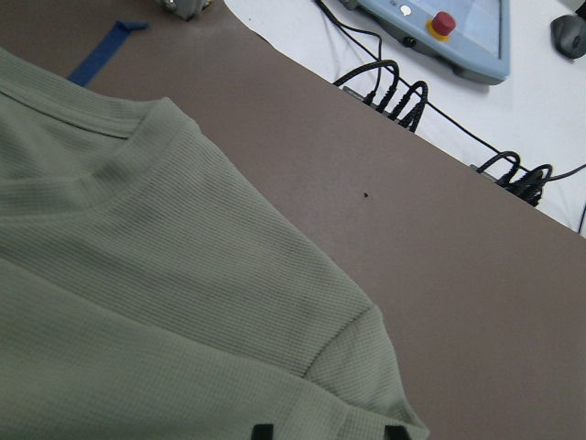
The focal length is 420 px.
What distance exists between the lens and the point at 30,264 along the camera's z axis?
7.53 inches

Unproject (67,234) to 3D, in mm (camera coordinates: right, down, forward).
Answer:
(-108, 7, 201)

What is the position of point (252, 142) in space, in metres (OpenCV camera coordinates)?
(-0.027, -0.048, 0.270)

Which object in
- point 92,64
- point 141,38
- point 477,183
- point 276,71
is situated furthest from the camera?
point 477,183

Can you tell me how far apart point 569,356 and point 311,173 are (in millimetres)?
232

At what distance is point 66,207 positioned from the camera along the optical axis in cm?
20.6

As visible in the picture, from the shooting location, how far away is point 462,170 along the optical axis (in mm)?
344

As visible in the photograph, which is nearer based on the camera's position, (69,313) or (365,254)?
(69,313)

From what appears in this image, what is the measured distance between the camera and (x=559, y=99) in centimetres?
67.5

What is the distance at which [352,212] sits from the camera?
28.1cm

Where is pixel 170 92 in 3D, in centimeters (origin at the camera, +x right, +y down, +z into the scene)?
(-7.6, -7.7, 25.9)

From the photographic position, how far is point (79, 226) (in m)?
0.205

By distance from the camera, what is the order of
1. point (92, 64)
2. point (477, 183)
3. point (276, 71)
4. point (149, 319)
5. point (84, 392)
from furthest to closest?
1. point (477, 183)
2. point (276, 71)
3. point (92, 64)
4. point (149, 319)
5. point (84, 392)

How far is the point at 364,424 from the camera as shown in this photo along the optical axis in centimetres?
21.8

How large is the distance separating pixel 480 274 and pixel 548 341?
0.228ft

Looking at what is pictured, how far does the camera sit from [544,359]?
0.975ft

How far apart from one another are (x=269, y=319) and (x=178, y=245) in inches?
2.46

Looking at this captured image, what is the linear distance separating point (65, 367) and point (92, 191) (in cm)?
8.5

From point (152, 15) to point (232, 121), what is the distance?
88 millimetres

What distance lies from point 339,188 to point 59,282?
171mm

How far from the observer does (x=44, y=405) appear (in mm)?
172

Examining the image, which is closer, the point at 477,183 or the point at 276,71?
the point at 276,71
